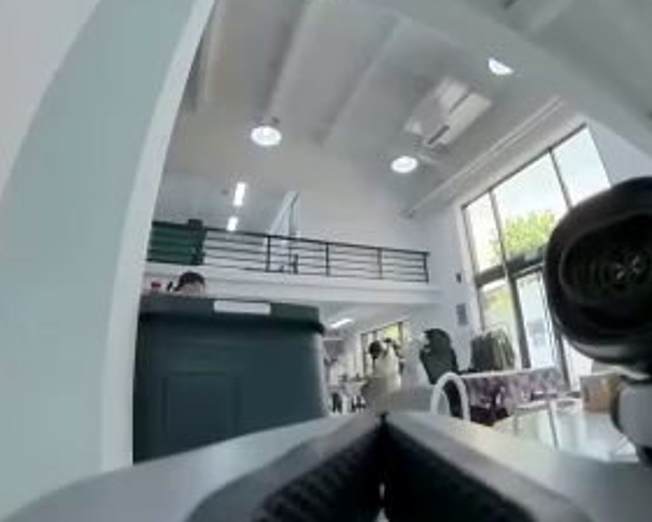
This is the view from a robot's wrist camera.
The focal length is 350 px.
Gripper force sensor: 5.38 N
camera to the dryer at pixel <643, 269> distance pls
Use feet.

Roughly 0.3 feet

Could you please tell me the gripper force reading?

5.38 N

The spot at pixel <483, 87> — depth (feet)?

Roughly 15.7 feet

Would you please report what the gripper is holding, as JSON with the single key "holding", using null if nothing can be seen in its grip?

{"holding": null}

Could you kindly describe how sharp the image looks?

Rather soft and slightly blurry

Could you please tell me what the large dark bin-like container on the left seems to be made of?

Plastic, it seems

closer one? the spot at pixel <445, 96> / the spot at pixel <501, 229>

The spot at pixel <445, 96>

